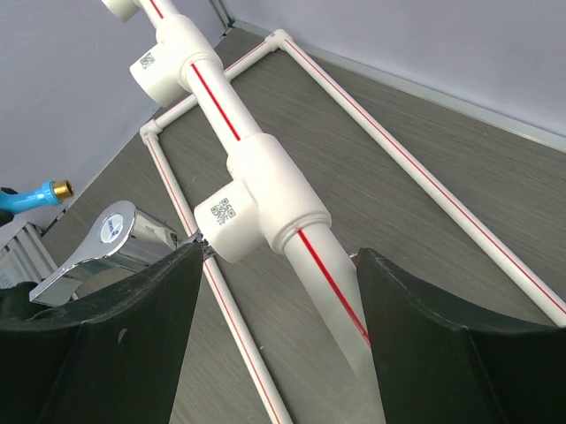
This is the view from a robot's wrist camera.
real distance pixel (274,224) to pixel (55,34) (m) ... 0.773
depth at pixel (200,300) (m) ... 0.605
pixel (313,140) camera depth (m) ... 0.662
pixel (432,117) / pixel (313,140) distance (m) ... 0.213
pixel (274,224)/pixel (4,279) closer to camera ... pixel (274,224)
